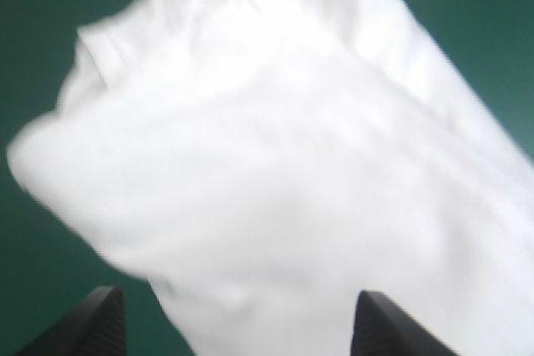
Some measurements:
The gap from the gripper tips to the T-shirt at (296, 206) is around 13.7 centimetres.
